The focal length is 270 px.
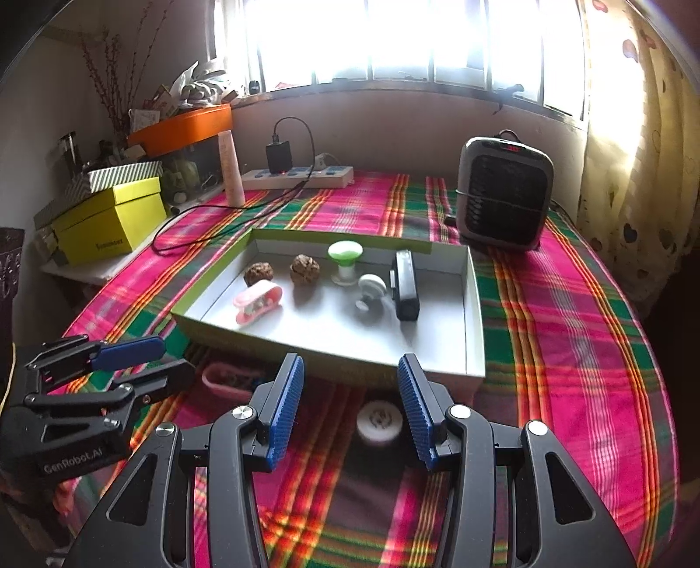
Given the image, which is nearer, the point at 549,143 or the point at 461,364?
the point at 461,364

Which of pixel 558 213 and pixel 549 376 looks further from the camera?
pixel 558 213

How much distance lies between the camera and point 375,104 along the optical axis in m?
0.50

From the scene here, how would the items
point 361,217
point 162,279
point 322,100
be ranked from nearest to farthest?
1. point 162,279
2. point 361,217
3. point 322,100

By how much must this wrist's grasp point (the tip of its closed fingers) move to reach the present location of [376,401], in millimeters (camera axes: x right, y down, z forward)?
(16, 28, 22)

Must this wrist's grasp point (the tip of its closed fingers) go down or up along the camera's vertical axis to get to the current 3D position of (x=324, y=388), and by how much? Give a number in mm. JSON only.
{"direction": "down", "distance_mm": 29}

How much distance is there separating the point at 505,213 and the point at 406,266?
0.492 feet

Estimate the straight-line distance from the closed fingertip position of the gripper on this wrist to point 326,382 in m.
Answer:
0.06

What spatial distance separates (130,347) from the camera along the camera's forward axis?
13.3 centimetres

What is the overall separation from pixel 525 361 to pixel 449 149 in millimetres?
518

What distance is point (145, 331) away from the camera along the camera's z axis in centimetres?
22.3

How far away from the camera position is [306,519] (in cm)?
10.9

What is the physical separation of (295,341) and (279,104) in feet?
2.01

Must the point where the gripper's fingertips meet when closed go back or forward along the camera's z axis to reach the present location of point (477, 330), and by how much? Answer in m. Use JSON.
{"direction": "forward", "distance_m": 0.041}

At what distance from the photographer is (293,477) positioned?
12.9 centimetres

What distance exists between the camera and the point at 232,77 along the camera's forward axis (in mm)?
463

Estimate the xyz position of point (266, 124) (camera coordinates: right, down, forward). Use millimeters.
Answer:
(-208, -431, 566)

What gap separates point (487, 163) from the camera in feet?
0.79

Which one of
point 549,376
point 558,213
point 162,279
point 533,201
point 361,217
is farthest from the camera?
point 558,213

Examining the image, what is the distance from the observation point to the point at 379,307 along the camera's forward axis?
23.1 cm

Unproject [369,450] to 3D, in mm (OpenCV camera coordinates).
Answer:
(13, 95, 141)

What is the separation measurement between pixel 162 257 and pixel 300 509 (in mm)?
384

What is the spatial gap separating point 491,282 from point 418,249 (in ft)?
0.28

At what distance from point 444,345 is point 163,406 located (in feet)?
0.74

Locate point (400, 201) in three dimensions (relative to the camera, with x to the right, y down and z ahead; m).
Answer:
(0.085, -0.150, 0.417)

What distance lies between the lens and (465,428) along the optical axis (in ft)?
0.22

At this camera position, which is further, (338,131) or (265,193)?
(338,131)
